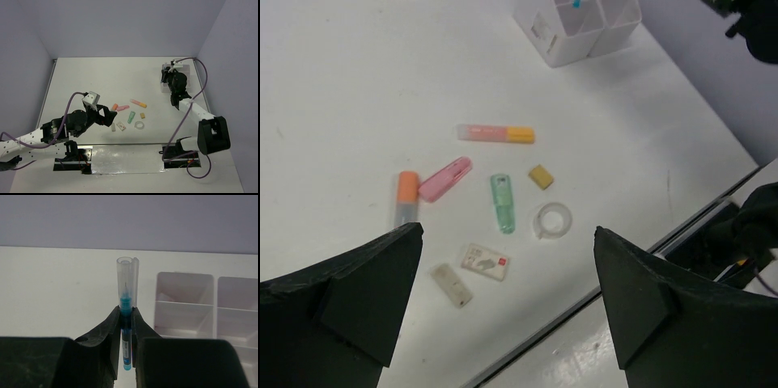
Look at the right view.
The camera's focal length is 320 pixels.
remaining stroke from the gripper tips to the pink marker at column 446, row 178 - 20 centimeters.
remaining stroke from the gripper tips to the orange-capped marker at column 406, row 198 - 17 centimeters.
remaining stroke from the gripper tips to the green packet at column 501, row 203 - 19 centimeters.
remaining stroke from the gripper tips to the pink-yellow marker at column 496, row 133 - 29 centimeters.
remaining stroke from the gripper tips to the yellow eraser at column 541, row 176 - 24 centimeters.
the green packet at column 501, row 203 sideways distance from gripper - Left by 2 centimeters.
